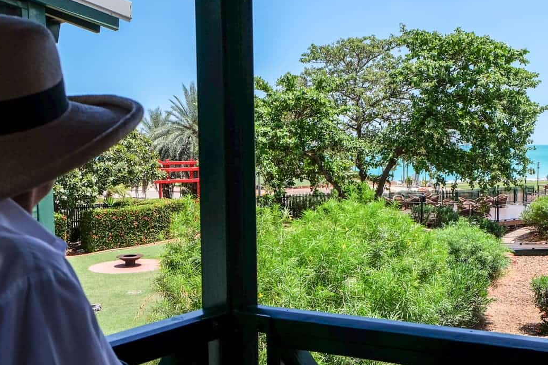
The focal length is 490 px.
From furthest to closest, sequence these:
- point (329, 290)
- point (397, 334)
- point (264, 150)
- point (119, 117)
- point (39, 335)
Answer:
1. point (264, 150)
2. point (329, 290)
3. point (397, 334)
4. point (119, 117)
5. point (39, 335)

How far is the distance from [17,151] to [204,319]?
85 cm

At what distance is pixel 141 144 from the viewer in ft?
34.3

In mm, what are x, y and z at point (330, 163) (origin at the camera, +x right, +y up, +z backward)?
(1357, 448, -11632)

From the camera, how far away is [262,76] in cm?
1186

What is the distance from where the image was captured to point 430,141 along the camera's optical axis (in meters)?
12.2

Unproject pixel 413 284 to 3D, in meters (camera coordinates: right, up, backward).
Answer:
(1.39, -1.02, -4.79)

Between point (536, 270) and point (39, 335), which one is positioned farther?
point (536, 270)

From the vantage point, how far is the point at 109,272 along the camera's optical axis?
24.1 ft

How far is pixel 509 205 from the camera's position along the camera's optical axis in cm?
1666

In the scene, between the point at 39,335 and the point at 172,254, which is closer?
the point at 39,335

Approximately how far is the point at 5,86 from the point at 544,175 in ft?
160

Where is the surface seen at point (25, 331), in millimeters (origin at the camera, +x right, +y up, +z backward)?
(-228, -138, -471)

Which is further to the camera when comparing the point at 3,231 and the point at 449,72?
the point at 449,72

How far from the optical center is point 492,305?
26.4ft

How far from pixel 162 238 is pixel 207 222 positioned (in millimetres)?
4119

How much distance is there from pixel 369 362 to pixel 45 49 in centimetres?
371

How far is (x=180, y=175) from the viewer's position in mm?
10479

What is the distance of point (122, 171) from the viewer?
10.0 meters

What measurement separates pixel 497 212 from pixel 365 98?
5009 millimetres

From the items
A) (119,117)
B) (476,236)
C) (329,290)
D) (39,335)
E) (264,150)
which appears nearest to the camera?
(39,335)

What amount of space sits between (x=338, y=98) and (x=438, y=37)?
3276 mm

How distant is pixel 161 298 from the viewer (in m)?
4.90
